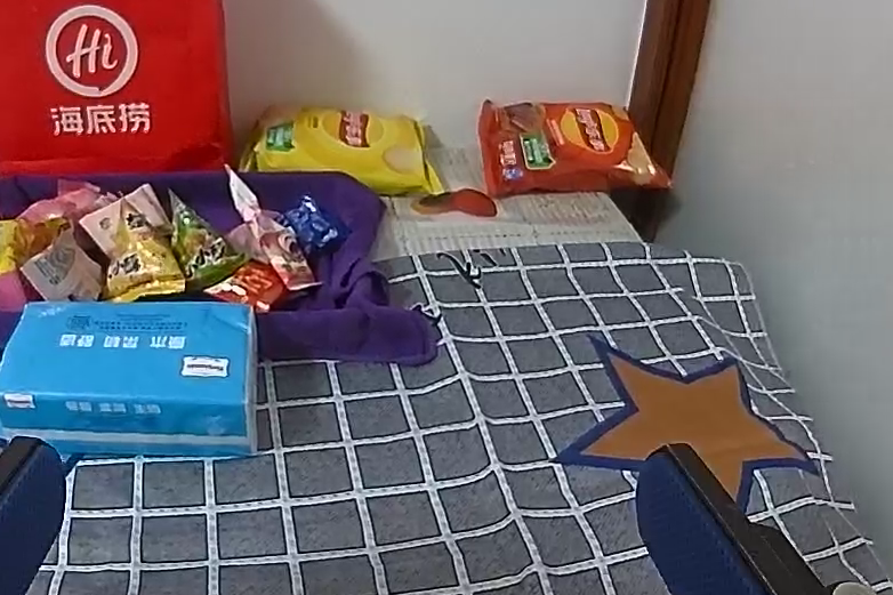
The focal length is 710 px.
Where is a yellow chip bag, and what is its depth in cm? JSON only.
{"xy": [372, 147], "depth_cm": 66.9}
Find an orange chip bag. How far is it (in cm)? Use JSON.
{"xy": [538, 147], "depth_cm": 68.6}
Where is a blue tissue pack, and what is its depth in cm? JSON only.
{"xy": [87, 375], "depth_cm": 38.0}
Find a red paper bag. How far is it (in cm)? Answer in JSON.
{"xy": [94, 14], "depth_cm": 54.1}
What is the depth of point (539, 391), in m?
0.455
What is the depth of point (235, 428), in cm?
38.6
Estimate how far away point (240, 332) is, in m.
0.415
